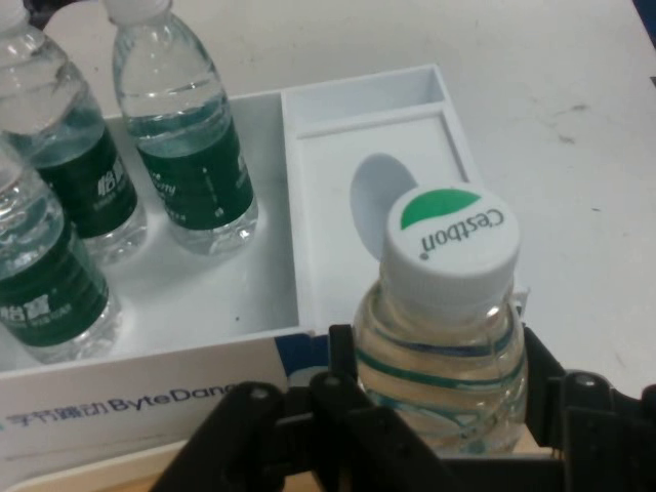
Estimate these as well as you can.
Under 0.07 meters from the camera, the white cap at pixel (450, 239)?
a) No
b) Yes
a
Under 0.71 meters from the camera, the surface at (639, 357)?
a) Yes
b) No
a
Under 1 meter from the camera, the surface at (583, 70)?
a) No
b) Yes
b
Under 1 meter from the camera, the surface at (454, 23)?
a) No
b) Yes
b
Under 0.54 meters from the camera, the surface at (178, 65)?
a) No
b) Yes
b
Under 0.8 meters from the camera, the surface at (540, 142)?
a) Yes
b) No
a
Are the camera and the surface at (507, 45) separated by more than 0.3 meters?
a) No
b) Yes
b
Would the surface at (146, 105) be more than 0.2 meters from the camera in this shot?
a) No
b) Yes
b
